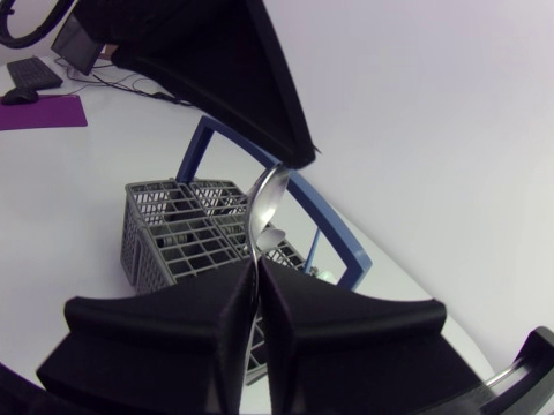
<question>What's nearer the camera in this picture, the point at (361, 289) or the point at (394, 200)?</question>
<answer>The point at (361, 289)</answer>
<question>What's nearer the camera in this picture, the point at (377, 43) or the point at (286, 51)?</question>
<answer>The point at (377, 43)</answer>
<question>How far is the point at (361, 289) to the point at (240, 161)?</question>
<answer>45.6 centimeters</answer>
